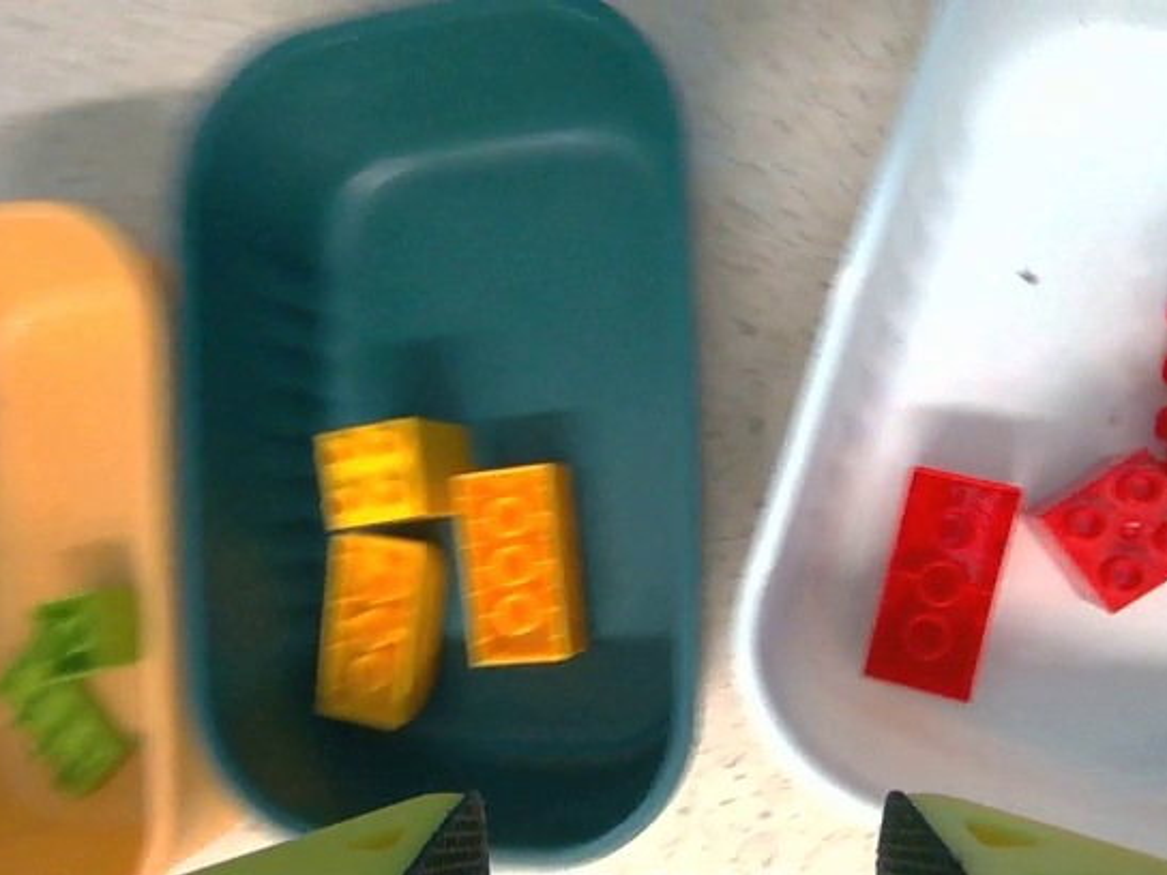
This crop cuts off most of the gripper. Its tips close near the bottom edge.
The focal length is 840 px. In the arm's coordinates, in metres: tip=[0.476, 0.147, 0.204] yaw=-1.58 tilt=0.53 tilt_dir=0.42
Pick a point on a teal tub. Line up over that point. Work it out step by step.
Teal tub: at (436, 213)
Where the gripper would land: (813, 642)
Error right in the image: about -0.133 m
Error up in the image: about 0.152 m
Image right, in the arm's axes = (cos(yaw), sin(yaw)) = (cos(-1.58), sin(-1.58)) = (-0.009, -1.000)
Image up, in the arm's axes = (-sin(yaw), cos(yaw)) = (1.000, -0.009)
Move = error right * image right + error up * image up = -0.133 * (-0.009, -1.000) + 0.152 * (1.000, -0.009) = (0.153, 0.132) m
Goal = tip + move = (0.476, 0.147) + (0.153, 0.132) = (0.629, 0.279) m
Length of the move = sqrt(0.153^2 + 0.132^2) = 0.202 m
Already lined up (within 0.02 m)? 0.202 >= 0.02, so no
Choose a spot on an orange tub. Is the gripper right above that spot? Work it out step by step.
Orange tub: at (74, 333)
Where the gripper would land: (813, 642)
Error right in the image: about -0.301 m
Error up in the image: about 0.121 m
Image right, in the arm's axes = (cos(yaw), sin(yaw)) = (cos(-1.58), sin(-1.58)) = (-0.009, -1.000)
Image up, in the arm's axes = (-sin(yaw), cos(yaw)) = (1.000, -0.009)
Move = error right * image right + error up * image up = -0.301 * (-0.009, -1.000) + 0.121 * (1.000, -0.009) = (0.124, 0.300) m
Goal = tip + move = (0.476, 0.147) + (0.124, 0.300) = (0.600, 0.447) m
Length of the move = sqrt(0.124^2 + 0.300^2) = 0.325 m
Lined up (within 0.02 m)? 0.325 >= 0.02, so no
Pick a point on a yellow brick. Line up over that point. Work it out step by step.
Yellow brick: at (518, 520)
Where the gripper would land: (813, 642)
Error right in the image: about -0.094 m
Error up in the image: about 0.039 m
Image right, in the arm's axes = (cos(yaw), sin(yaw)) = (cos(-1.58), sin(-1.58)) = (-0.009, -1.000)
Image up, in the arm's axes = (-sin(yaw), cos(yaw)) = (1.000, -0.009)
Move = error right * image right + error up * image up = -0.094 * (-0.009, -1.000) + 0.039 * (1.000, -0.009) = (0.040, 0.094) m
Goal = tip + move = (0.476, 0.147) + (0.040, 0.094) = (0.516, 0.241) m
Length of the move = sqrt(0.040^2 + 0.094^2) = 0.102 m
Already lined up (within 0.02 m)? 0.102 >= 0.02, so no
